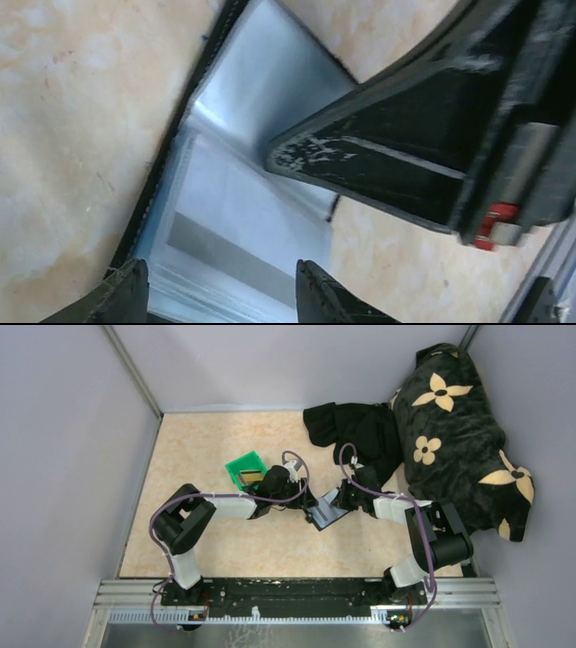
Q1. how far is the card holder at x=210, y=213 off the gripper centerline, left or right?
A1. Left: 0.4 centimeters

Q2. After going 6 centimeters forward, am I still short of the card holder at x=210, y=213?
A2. Nope

